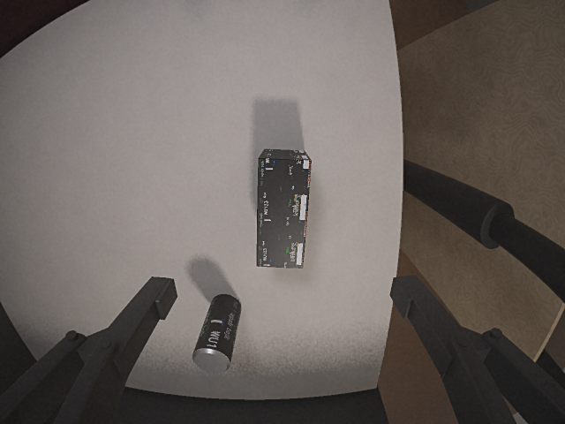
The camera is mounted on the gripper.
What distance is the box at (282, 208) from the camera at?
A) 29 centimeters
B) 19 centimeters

A

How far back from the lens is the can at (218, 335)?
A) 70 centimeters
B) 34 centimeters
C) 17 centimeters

B

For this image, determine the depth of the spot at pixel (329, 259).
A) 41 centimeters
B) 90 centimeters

A

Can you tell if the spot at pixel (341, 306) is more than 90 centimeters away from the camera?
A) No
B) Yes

A

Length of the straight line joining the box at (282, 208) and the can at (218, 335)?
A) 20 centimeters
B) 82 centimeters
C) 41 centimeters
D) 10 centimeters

A

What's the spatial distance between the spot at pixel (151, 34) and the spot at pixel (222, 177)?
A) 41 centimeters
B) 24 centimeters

B

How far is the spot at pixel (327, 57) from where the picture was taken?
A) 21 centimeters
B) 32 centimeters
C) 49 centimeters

B

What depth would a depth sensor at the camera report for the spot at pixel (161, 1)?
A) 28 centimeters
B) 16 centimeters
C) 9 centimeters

A

